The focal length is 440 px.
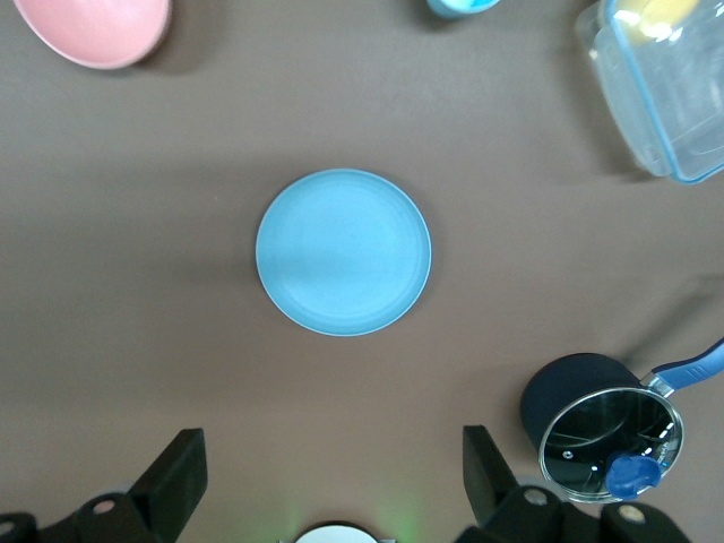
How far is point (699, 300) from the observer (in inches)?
21.74

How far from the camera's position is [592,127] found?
1.576 ft

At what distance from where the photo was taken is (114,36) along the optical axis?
43.6 cm

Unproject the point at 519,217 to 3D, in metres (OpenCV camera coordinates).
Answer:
(0.182, -0.065, 0.515)

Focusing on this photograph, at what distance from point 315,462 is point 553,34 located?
2.014 feet

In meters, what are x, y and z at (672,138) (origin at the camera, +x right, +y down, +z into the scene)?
(0.307, -0.135, 0.433)

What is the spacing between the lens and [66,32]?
0.423m

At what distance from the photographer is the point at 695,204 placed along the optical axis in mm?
510

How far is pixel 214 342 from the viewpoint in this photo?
566 millimetres

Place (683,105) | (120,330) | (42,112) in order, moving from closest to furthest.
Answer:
(683,105), (42,112), (120,330)

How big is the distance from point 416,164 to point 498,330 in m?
0.238

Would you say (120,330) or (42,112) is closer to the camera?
(42,112)

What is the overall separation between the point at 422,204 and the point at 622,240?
0.814 feet

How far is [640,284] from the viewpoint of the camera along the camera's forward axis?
54.4 cm

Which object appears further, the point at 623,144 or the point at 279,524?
the point at 279,524

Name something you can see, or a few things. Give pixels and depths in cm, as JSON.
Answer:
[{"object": "blue plate", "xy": [343, 252], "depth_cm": 52.4}]

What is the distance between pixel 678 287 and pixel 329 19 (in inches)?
20.57

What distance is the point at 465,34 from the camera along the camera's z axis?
17.67 inches
